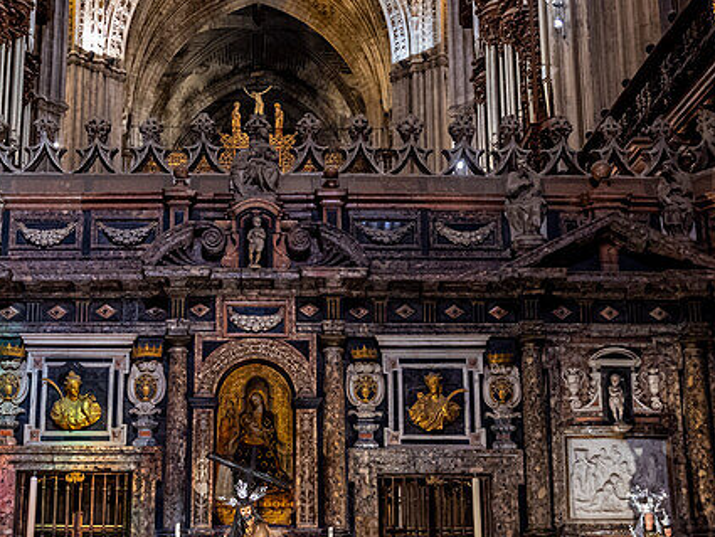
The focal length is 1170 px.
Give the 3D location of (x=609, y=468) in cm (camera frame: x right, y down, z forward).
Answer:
(283, 227, 1349)

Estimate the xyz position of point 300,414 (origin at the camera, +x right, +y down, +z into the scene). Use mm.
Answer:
(-680, 1705, 13583)

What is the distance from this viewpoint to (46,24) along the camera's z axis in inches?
1361

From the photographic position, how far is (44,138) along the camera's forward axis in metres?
15.5

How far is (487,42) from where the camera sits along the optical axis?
3040 centimetres

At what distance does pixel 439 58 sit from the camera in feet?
136

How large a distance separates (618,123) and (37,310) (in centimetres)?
1061

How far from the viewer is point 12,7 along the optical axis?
26037 mm

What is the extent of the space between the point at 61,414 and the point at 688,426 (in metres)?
7.23

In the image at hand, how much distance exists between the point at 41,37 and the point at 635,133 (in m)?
22.1

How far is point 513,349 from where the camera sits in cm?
1395

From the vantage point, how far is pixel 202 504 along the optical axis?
1316 cm

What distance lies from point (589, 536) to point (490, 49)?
19321 millimetres

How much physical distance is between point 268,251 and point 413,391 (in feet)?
7.83

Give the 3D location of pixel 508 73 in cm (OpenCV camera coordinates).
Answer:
(359, -468, 2847)

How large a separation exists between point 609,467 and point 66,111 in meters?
29.0

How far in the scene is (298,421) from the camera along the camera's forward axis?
1357cm

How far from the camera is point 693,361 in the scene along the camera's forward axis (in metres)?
13.8
